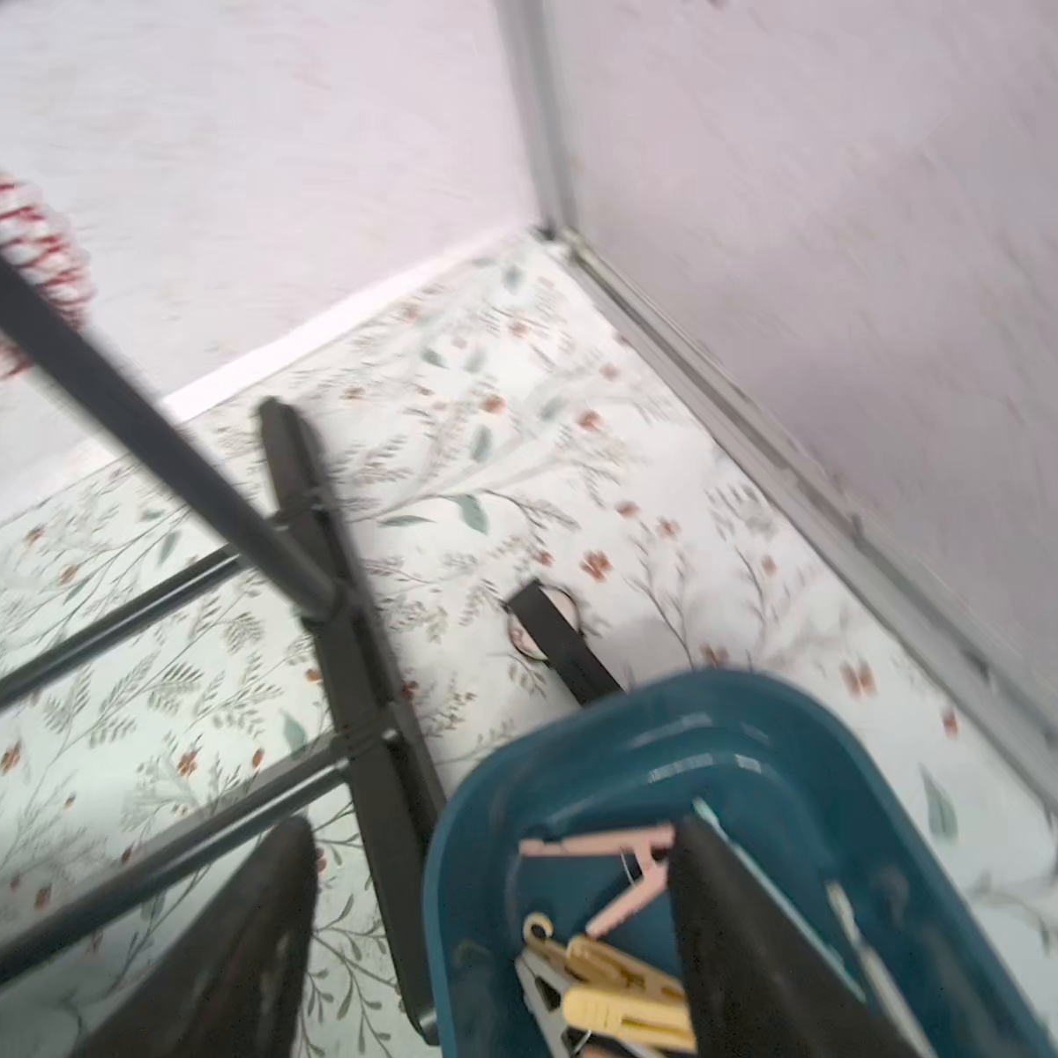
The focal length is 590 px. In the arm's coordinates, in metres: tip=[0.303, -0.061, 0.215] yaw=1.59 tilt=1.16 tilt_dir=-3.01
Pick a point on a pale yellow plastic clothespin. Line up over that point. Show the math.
Pale yellow plastic clothespin: pixel (637, 1019)
Spot straight below the gripper: (611, 963)
Gap right in the picture ≈ 0.009 m
Gap up in the picture ≈ -0.016 m
Picture right, in the arm's axes = (cos(yaw), sin(yaw)) = (cos(1.59), sin(1.59)) = (-0.019, 1.000)
Picture up, in the arm's axes = (-sin(yaw), cos(yaw)) = (-1.000, -0.019)
Move = gap right × picture right + gap up × picture up = 0.009 × (-0.019, 1.000) + (-0.016) × (-1.000, -0.019) = (0.016, 0.009) m
Target = tip + move = (0.303, -0.061) + (0.016, 0.009) = (0.319, -0.052) m
Length of the move = √(0.016² + 0.009²) = 0.018 m
Lined up before the move (within 0.02 m)? 0.018 < 0.02, so yes
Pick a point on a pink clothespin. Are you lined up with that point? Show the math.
Pink clothespin: pixel (637, 843)
Spot straight below the gripper: (611, 963)
Gap right in the picture ≈ 0.016 m
Gap up in the picture ≈ 0.039 m
Picture right, in the arm's axes = (cos(yaw), sin(yaw)) = (cos(1.59), sin(1.59)) = (-0.019, 1.000)
Picture up, in the arm's axes = (-sin(yaw), cos(yaw)) = (-1.000, -0.019)
Move = gap right × picture right + gap up × picture up = 0.016 × (-0.019, 1.000) + 0.039 × (-1.000, -0.019) = (-0.039, 0.015) m
Target = tip + move = (0.303, -0.061) + (-0.039, 0.015) = (0.264, -0.046) m
Length of the move = √((-0.039)² + 0.015²) = 0.042 m
Lined up (within 0.02 m)? 0.042 ≥ 0.02, so no
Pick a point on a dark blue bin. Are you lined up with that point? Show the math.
Dark blue bin: pixel (732, 740)
Spot straight below the gripper: (611, 963)
Gap right in the picture ≈ 0.062 m
Gap up in the picture ≈ 0.075 m
Picture right, in the arm's axes = (cos(yaw), sin(yaw)) = (cos(1.59), sin(1.59)) = (-0.019, 1.000)
Picture up, in the arm's axes = (-sin(yaw), cos(yaw)) = (-1.000, -0.019)
Move = gap right × picture right + gap up × picture up = 0.062 × (-0.019, 1.000) + 0.075 × (-1.000, -0.019) = (-0.076, 0.061) m
Target = tip + move = (0.303, -0.061) + (-0.076, 0.061) = (0.227, 0.000) m
Length of the move = √((-0.076)² + 0.061²) = 0.097 m
Lined up (within 0.02 m)? 0.097 ≥ 0.02, so no
